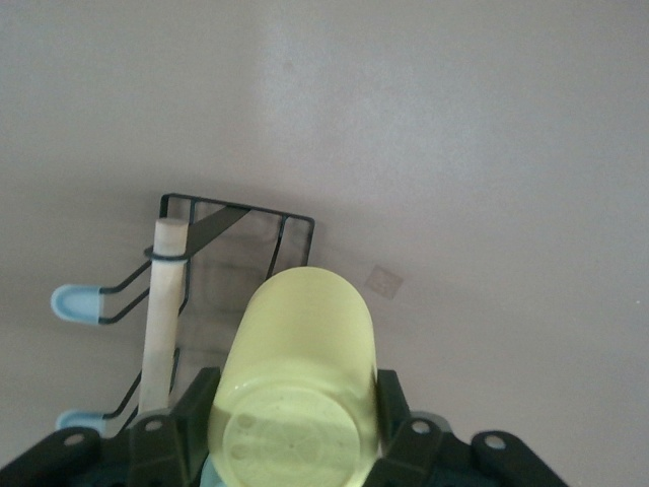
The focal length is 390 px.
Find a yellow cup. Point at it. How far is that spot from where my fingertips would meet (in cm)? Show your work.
Where the fingertips would meet: pixel (301, 388), depth ≈ 16.4 cm
Yellow cup: pixel (294, 415), depth ≈ 12.2 cm
Forward = object depth − fingertip depth = 12.2 − 16.4 = -4.2 cm
Right of the fingertips ≈ 0.1 cm
Down from the fingertips ≈ -0.7 cm
Straight-line distance = √(forward² + right² + down²) = √((-4.2)² + 0.1² + (-0.7)²) = 4.3 cm
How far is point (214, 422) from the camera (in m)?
0.127
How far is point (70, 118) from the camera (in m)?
0.327
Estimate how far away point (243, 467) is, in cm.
12.7
